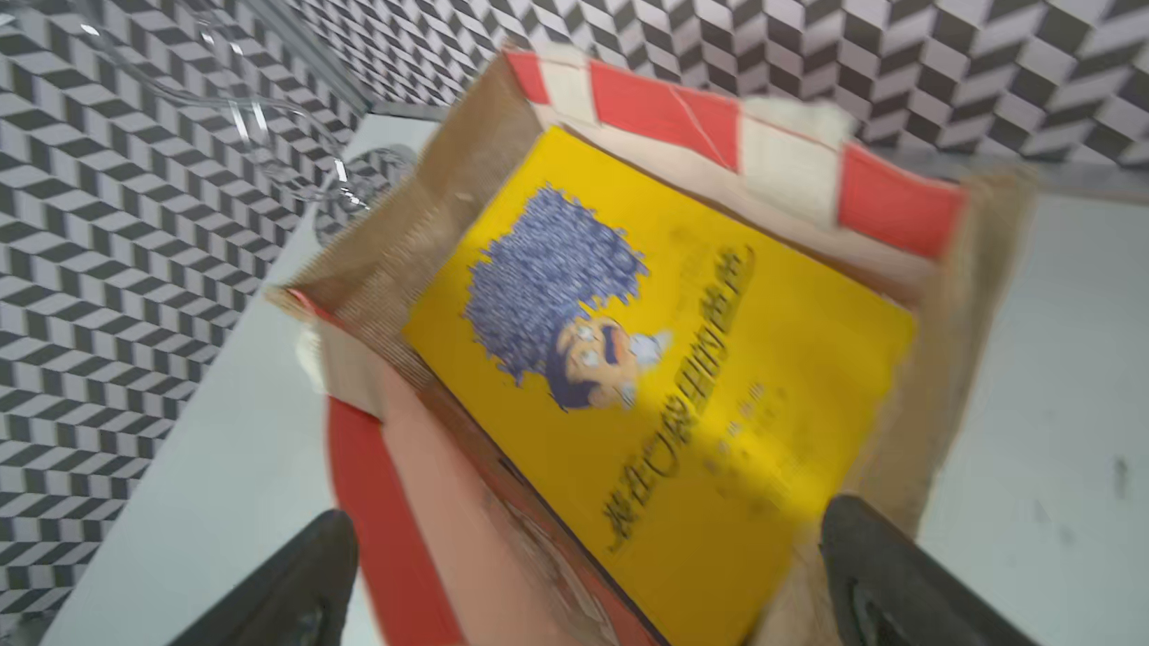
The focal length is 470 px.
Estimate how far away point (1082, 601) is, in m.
0.236
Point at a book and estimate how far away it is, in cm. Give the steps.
Location: (670, 365)
Edge pixels: (554, 512), (733, 220)
Span in pixels = √((733 - 554)² + (512 - 220)²) = 342 px
Actual span ≈ 14.5 cm
Depth = focal length × actual span / span in pixels = 470 × 14.5 / 342 = 19.9 cm
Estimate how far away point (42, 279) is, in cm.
48.6
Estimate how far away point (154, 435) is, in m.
0.593
